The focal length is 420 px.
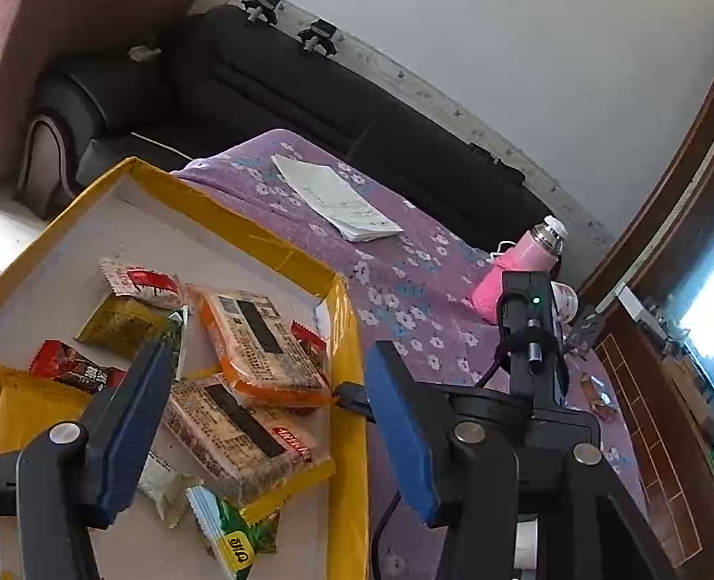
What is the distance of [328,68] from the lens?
4.929 ft

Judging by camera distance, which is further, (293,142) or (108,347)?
(293,142)

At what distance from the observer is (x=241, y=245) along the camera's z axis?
36.9 centimetres

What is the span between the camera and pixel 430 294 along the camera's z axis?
0.57 meters

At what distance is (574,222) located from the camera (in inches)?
76.69

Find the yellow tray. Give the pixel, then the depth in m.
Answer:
(349, 476), 0.248 m

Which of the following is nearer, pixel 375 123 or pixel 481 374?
pixel 481 374

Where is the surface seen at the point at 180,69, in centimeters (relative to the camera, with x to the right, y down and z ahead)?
(-65.8, -85.4, 137.4)

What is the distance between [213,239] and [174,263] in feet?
0.17

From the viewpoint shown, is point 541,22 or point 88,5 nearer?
point 88,5

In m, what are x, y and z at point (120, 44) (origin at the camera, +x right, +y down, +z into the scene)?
(-0.841, -0.905, 1.185)

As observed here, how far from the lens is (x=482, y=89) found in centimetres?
167.3

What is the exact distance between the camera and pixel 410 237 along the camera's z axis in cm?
72.4

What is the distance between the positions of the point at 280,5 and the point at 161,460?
6.153 feet

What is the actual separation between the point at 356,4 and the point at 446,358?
1644 mm

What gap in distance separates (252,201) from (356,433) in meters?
0.30

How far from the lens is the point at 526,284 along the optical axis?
0.23 meters

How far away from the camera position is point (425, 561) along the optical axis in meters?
0.27
